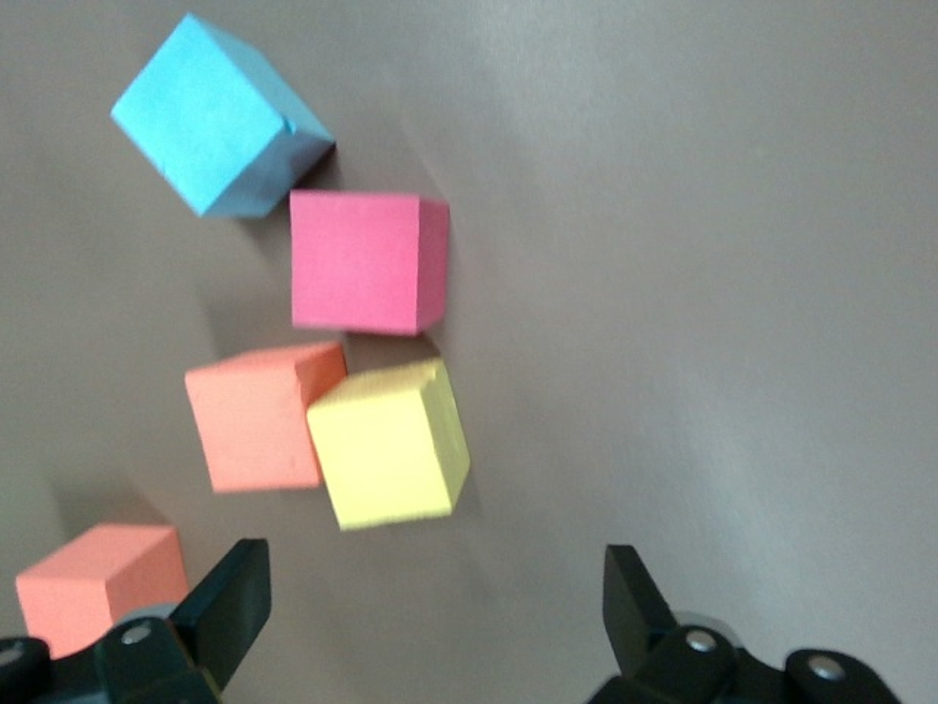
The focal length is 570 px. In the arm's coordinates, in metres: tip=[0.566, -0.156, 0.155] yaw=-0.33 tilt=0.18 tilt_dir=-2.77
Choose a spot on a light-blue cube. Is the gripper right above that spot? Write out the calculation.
Light-blue cube: pixel (217, 115)
Spot straight below the gripper: (495, 409)
Error right in the picture ≈ -0.115 m
Error up in the picture ≈ 0.151 m
Picture right, in the arm's axes = (cos(yaw), sin(yaw)) = (cos(-0.33), sin(-0.33)) = (0.946, -0.324)
Picture up, in the arm's axes = (-sin(yaw), cos(yaw)) = (0.324, 0.946)
Move = error right × picture right + error up × picture up = -0.115 × (0.946, -0.324) + 0.151 × (0.324, 0.946) = (-0.060, 0.180) m
Target = tip + move = (0.566, -0.156) + (-0.060, 0.180) = (0.506, 0.024) m
Length of the move = √((-0.060)² + 0.180²) = 0.190 m
Lined up (within 0.02 m)? 0.190 ≥ 0.02, so no
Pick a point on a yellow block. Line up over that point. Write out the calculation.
Yellow block: pixel (390, 446)
Spot straight below the gripper: (495, 409)
Error right in the picture ≈ -0.044 m
Error up in the picture ≈ -0.001 m
Picture right, in the arm's axes = (cos(yaw), sin(yaw)) = (cos(-0.33), sin(-0.33)) = (0.946, -0.324)
Picture up, in the arm's axes = (-sin(yaw), cos(yaw)) = (0.324, 0.946)
Move = error right × picture right + error up × picture up = -0.044 × (0.946, -0.324) + (-0.001) × (0.324, 0.946) = (-0.042, 0.013) m
Target = tip + move = (0.566, -0.156) + (-0.042, 0.013) = (0.524, -0.143) m
Length of the move = √((-0.042)² + 0.013²) = 0.044 m
Lined up already (within 0.02 m)? 0.044 ≥ 0.02, so no
